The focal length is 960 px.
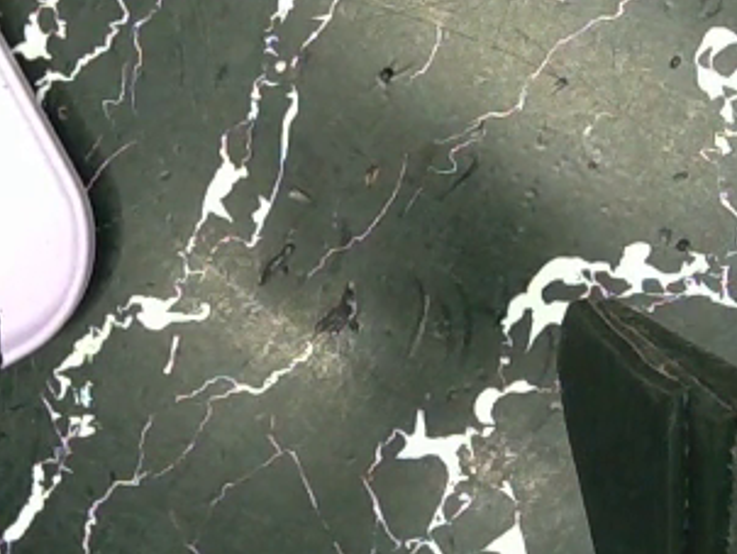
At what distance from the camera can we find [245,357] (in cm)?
26.3

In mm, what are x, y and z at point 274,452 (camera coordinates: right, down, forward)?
(-26, 48, 266)

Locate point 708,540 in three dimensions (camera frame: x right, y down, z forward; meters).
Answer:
(0.034, 0.026, 0.100)

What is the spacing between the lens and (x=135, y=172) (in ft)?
0.843

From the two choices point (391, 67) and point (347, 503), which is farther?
point (347, 503)

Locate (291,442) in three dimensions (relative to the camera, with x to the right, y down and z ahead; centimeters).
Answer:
(-2.1, 4.5, 26.5)

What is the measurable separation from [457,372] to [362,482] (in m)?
0.040

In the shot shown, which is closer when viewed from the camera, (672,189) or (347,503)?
(672,189)

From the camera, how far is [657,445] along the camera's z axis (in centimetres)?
11.3

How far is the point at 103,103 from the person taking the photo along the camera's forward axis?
25.5 cm

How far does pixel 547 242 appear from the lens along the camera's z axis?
0.819 feet

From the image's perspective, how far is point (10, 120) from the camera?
254mm

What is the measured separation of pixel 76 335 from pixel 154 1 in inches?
3.72

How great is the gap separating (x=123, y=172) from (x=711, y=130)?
153 mm

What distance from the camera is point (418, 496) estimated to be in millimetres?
264

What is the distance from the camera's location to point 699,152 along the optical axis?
0.242 m

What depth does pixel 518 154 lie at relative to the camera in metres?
0.247

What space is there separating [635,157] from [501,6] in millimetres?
51

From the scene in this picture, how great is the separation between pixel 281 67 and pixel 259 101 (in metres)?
0.011

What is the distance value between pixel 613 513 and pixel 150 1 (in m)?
0.183
